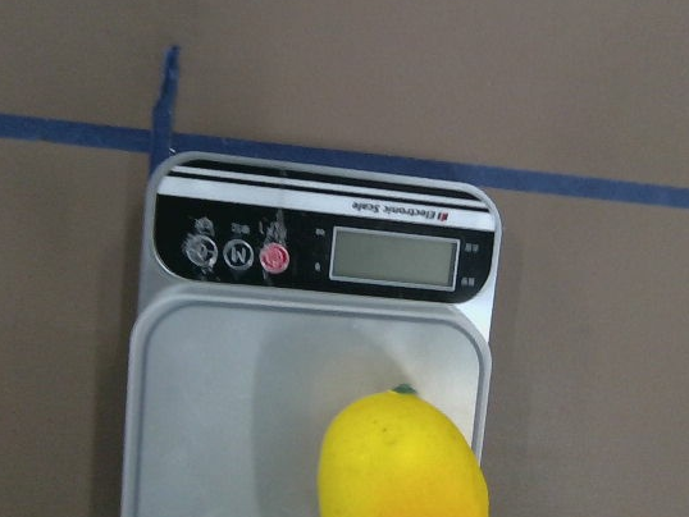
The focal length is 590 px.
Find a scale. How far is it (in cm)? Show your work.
Location: (305, 289)
Opposite edges: (130, 342), (489, 371)
Size in the image = √((489 − 130)² + (371 − 342)²) = 360 px
Physical size ≈ 14.3 cm
Depth = focal length × physical size / size in the image = 590 × 14.3 / 360 = 23.4 cm
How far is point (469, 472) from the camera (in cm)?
19.6
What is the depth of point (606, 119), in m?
0.281
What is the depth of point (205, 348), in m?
0.230
